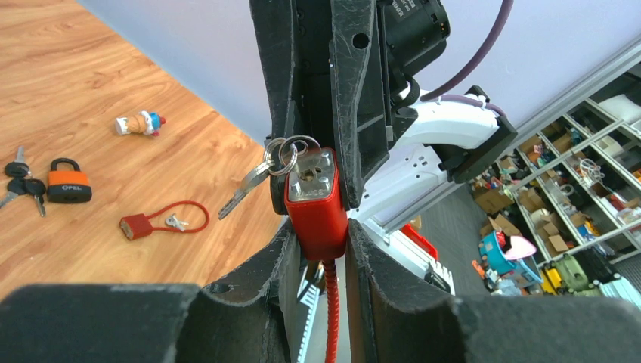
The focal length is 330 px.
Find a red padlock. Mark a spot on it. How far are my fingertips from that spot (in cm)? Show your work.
Where the fingertips would meet: pixel (323, 222), depth ≈ 14.9 cm
Red padlock: pixel (317, 212), depth ≈ 11.2 cm
Forward = object depth - fingertip depth = 11.2 - 14.9 = -3.7 cm
Right of the fingertips ≈ -0.2 cm
Down from the fingertips ≈ -0.8 cm
Straight-line distance = √(forward² + right² + down²) = √((-3.7)² + (-0.2)² + (-0.8)²) = 3.8 cm
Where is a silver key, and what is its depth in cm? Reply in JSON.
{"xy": [172, 221], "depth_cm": 51.5}
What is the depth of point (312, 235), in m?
0.12
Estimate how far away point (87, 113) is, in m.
0.54
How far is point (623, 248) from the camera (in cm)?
357.5
